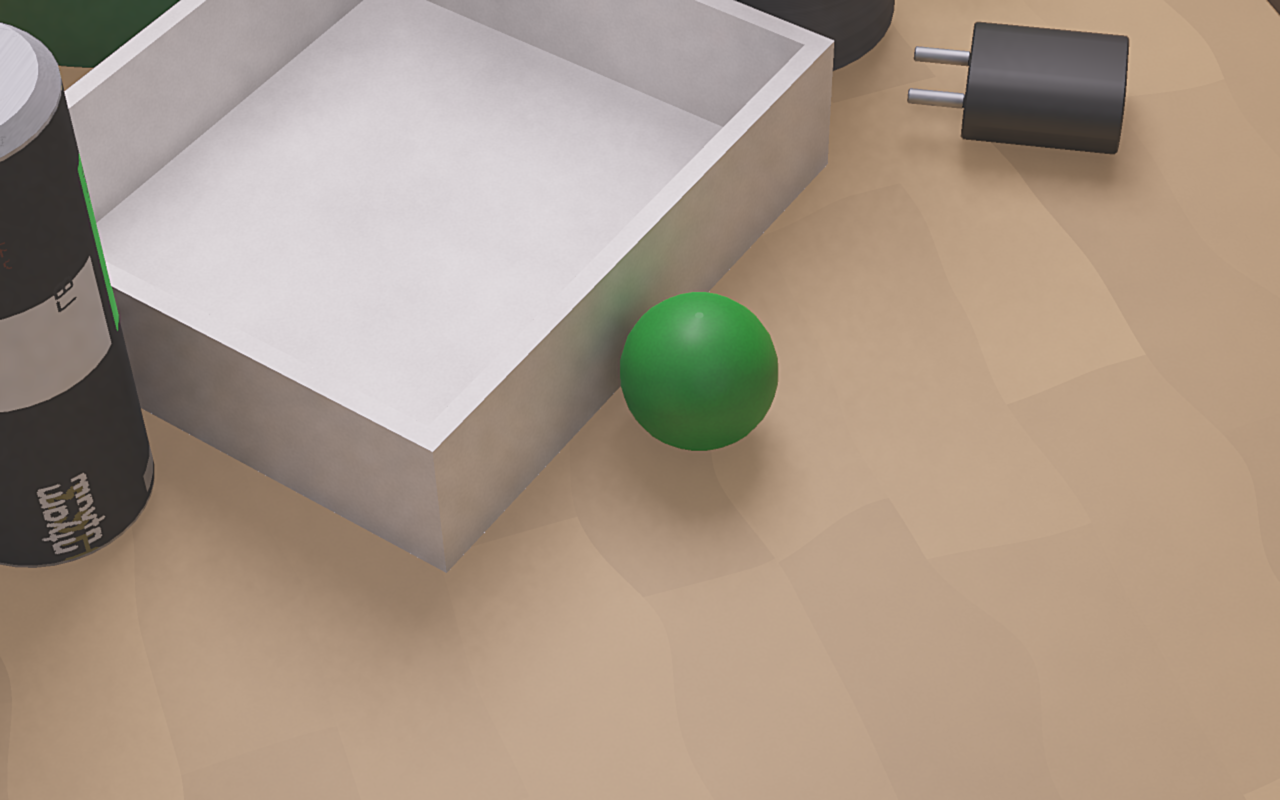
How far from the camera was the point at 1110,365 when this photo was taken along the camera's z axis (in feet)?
2.12

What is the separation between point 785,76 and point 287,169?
146 mm

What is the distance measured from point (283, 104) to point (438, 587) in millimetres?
186

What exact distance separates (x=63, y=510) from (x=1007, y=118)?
281 mm

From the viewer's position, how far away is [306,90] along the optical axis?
2.372 feet

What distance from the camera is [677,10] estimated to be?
0.69m

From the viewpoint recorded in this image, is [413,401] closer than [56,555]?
No

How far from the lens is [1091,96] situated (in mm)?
687

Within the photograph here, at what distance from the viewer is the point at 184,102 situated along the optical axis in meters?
0.70

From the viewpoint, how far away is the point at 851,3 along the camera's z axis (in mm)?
706

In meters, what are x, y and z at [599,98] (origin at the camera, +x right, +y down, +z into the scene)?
(-0.012, -0.087, 0.718)

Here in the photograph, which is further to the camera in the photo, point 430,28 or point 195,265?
point 430,28

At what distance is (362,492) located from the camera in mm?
601

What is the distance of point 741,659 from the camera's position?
0.58 meters

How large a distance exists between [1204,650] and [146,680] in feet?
0.82

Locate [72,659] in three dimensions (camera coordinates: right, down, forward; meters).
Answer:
(-0.134, 0.061, 0.586)

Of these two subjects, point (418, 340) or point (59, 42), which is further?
point (59, 42)
